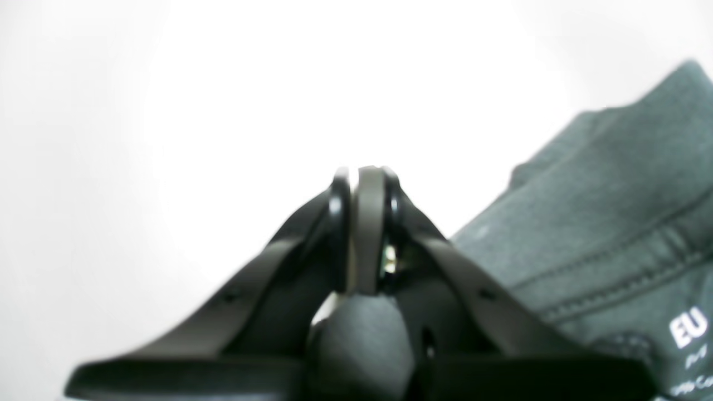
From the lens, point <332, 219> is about 93 millimeters away.
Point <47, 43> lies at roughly 146 millimeters from the camera.
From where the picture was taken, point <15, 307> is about 133 millimeters away.
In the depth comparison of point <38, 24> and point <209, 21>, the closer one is point <209, 21>.
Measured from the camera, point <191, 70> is 128 millimeters away.
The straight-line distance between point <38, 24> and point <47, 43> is 16 millimeters.
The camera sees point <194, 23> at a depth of 130 millimeters.
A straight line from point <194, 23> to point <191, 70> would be 22 millimeters long.
